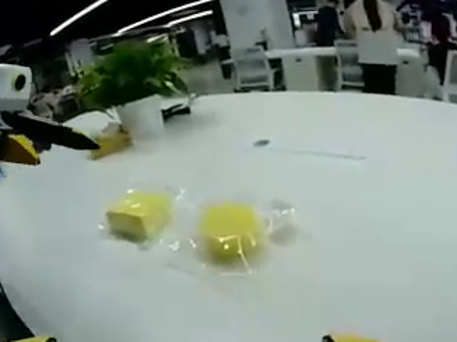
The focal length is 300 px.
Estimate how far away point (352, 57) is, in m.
2.278
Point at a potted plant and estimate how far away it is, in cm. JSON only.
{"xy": [127, 80], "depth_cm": 81.4}
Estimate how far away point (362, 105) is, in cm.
77.1
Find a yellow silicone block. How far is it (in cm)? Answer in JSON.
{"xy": [137, 215], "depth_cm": 43.0}
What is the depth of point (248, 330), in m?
0.268
